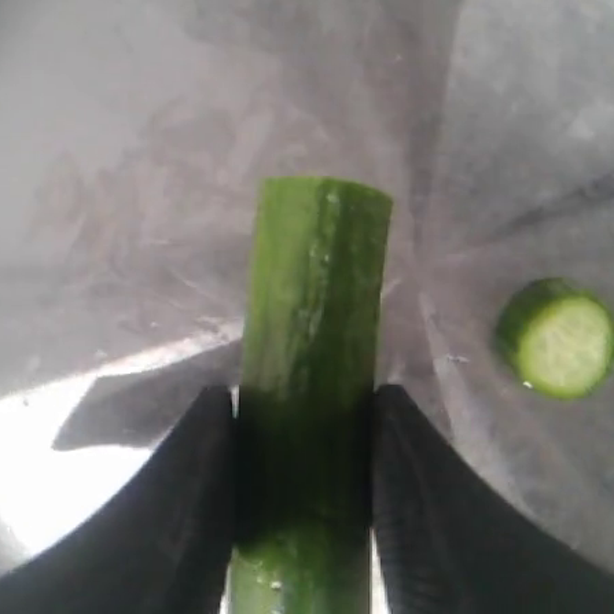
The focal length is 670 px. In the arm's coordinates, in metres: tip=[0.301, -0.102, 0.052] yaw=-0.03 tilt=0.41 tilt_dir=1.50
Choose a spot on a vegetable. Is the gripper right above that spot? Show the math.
Vegetable: pixel (312, 342)
Going straight down, the gripper lands at: (302, 435)
Gap right in the image ≈ 0.000 m
Gap up in the image ≈ 0.017 m
Image right, in the arm's axes = (cos(yaw), sin(yaw)) = (cos(-0.03), sin(-0.03)) = (1.000, -0.030)
Image up, in the arm's axes = (-sin(yaw), cos(yaw)) = (0.030, 1.000)
Move = gap right * image right + gap up * image up = 0.000 * (1.000, -0.030) + 0.017 * (0.030, 1.000) = (0.001, 0.017) m
Target = tip + move = (0.301, -0.102) + (0.001, 0.017) = (0.302, -0.085) m
Distance to move = sqrt(0.001^2 + 0.017^2) = 0.017 m
Lined up (within 0.02 m)? 0.017 < 0.02, so yes
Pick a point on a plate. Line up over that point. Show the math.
Plate: pixel (63, 162)
Going straight down, the gripper lands at: (302, 435)
Gap right in the image ≈ -0.055 m
Gap up in the image ≈ 0.054 m
Image right, in the arm's axes = (cos(yaw), sin(yaw)) = (cos(-0.03), sin(-0.03)) = (1.000, -0.030)
Image up, in the arm's axes = (-sin(yaw), cos(yaw)) = (0.030, 1.000)
Move = gap right * image right + gap up * image up = -0.055 * (1.000, -0.030) + 0.054 * (0.030, 1.000) = (-0.053, 0.056) m
Target = tip + move = (0.301, -0.102) + (-0.053, 0.056) = (0.248, -0.046) m
Distance to move = sqrt((-0.053)^2 + 0.056^2) = 0.077 m
Already lined up (within 0.02 m)? 0.077 >= 0.02, so no
